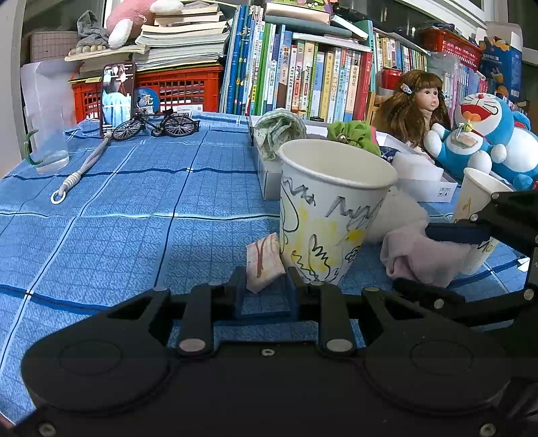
Prompt: Relative to the camera, what is the 3D location of the paper cup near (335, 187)? Give three values in mm along the axes x forward, y left, z up.
Response: (122, -34, 12)

Prompt: x, y, z in mm of the green scrunchie relative to the camera (x forward, y left, z up)?
Response: (324, -126, 111)

Prompt: where is the doll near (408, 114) relative to the camera? answer as x, y, z in mm, using x forward, y left, z up.
Response: (491, -329, 228)

